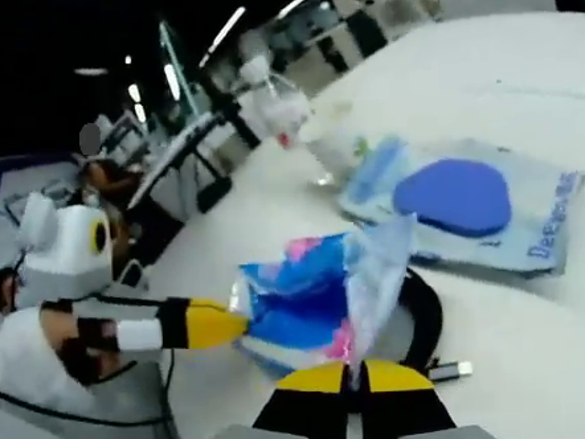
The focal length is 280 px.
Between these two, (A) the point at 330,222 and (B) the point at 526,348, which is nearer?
(B) the point at 526,348

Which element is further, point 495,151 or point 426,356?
point 495,151

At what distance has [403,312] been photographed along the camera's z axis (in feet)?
0.56

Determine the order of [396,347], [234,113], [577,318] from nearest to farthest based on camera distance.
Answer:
[577,318], [396,347], [234,113]

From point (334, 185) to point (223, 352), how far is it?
0.23 meters

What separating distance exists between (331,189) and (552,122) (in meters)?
0.27

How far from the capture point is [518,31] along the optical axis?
0.37 metres

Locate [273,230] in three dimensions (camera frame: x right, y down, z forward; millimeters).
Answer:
(-24, 14, 354)

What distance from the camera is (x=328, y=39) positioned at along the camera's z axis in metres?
3.55

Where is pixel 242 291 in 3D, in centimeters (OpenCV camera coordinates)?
(-4.0, 5.5, 21.1)

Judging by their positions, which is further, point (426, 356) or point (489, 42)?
point (489, 42)

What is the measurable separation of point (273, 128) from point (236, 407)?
0.29 m

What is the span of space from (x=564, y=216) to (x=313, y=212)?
25.7 centimetres

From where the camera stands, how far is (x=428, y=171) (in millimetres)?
230

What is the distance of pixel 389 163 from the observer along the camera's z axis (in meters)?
0.27

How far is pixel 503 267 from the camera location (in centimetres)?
13.0

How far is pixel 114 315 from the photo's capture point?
0.483 feet

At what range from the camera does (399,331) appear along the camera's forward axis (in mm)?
163

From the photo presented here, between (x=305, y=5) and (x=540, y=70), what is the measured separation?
4.34m

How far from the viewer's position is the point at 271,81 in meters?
0.29

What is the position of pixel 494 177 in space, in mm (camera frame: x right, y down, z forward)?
(155, -36, 177)

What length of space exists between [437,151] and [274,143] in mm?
430

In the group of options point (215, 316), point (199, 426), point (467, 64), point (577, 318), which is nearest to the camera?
point (577, 318)
